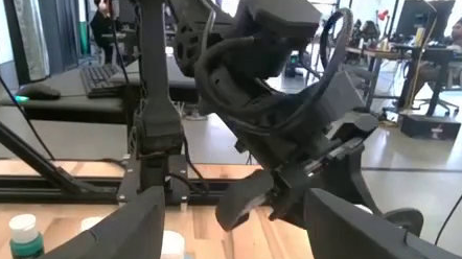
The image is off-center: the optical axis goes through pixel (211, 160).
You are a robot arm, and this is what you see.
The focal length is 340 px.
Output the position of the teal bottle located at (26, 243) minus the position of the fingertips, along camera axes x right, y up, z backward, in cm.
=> (-21.2, -7.4, -26.4)
